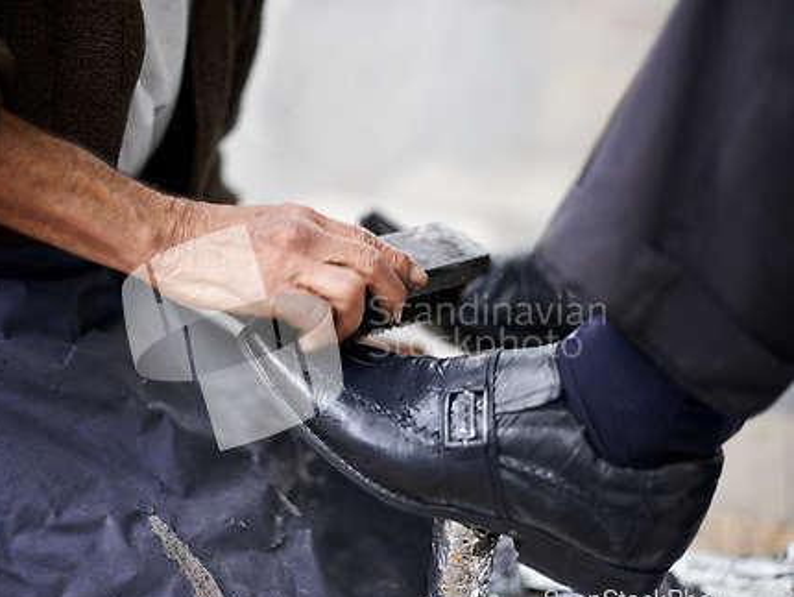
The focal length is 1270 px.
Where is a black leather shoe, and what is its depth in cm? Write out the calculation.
Pixel: (499, 461)
Edges: (240, 342), (687, 542)
Apparent size = √((687 − 240)² + (542 − 342)²) = 490 px
Physical size ≈ 27.1 cm
Distance from the camera = focal length × physical size / apparent size = 1270 × 27.1 / 490 = 70.2 cm
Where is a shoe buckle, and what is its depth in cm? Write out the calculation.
Pixel: (464, 418)
Edges: (460, 444), (466, 389)
Apparent size = √((466 − 460)² + (444 − 389)²) = 55 px
Physical size ≈ 3.1 cm
Distance from the camera = focal length × physical size / apparent size = 1270 × 3.1 / 55 = 71.6 cm
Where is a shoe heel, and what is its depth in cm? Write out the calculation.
Pixel: (584, 570)
Edges: (516, 548), (654, 590)
Apparent size = √((654 − 516)² + (590 − 548)²) = 144 px
Physical size ≈ 8.1 cm
Distance from the camera = focal length × physical size / apparent size = 1270 × 8.1 / 144 = 71.4 cm
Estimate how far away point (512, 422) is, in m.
0.696
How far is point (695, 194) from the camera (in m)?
0.617
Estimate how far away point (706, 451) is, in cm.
69.0
